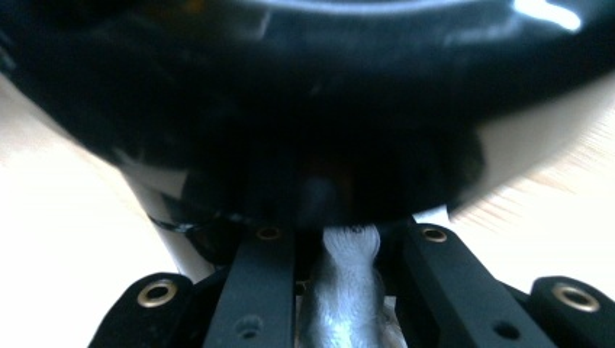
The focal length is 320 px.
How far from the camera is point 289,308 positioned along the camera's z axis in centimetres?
5.2

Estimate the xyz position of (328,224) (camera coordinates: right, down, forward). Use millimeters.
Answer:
(5, 12, 78)

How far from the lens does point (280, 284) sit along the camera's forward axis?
0.189 ft

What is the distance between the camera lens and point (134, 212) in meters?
0.136

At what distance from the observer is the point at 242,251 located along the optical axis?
67 millimetres

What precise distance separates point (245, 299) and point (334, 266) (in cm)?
2.5

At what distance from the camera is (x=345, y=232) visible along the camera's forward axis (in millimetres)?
75

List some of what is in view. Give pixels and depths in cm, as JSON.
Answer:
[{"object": "pale upright post", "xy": [348, 289], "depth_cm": 6.9}]

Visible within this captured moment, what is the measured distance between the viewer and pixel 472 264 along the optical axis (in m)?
0.063

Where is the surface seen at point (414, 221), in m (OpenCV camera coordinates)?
(0.027, 0.012, 0.081)

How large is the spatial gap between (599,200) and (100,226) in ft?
0.773

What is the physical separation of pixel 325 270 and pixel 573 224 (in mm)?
143

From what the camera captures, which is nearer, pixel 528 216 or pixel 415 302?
pixel 415 302

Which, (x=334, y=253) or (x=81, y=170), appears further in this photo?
(x=81, y=170)

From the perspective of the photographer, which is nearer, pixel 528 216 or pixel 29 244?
pixel 29 244

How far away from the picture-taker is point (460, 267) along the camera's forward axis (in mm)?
62

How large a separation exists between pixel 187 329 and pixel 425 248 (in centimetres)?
4.9

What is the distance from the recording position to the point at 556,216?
5.88 inches
